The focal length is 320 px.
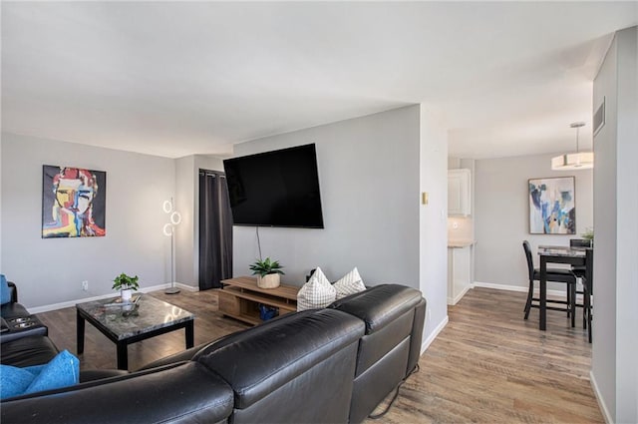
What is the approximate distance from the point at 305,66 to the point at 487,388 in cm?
272

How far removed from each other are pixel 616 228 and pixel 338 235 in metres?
2.32

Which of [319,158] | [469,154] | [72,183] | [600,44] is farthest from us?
[469,154]

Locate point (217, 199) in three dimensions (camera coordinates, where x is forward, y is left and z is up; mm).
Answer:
(5871, 1849, 237)

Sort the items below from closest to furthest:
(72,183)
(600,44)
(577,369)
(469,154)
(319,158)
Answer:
(600,44) < (577,369) < (319,158) < (72,183) < (469,154)

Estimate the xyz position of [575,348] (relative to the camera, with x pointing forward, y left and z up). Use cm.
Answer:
(313, -250, -133)

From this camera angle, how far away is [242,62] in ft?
7.27

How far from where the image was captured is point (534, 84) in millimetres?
2572

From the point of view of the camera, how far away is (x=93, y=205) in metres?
4.71

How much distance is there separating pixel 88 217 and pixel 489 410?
17.4 ft

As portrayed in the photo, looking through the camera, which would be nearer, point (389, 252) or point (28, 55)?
point (28, 55)

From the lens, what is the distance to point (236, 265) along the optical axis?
16.0ft

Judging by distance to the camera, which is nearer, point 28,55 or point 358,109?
point 28,55

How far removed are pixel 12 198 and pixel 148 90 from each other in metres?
2.94

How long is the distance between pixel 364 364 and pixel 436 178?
229 cm

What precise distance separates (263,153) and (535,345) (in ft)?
11.9

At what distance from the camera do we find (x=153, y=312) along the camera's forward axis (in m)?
2.89

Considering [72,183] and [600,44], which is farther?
[72,183]

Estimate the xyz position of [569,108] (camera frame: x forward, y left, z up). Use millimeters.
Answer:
(3139, -2449, 1013)

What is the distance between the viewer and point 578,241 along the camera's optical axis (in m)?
4.41

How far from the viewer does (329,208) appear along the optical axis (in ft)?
12.1

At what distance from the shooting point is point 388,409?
7.02ft

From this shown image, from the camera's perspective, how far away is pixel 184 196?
5.70m
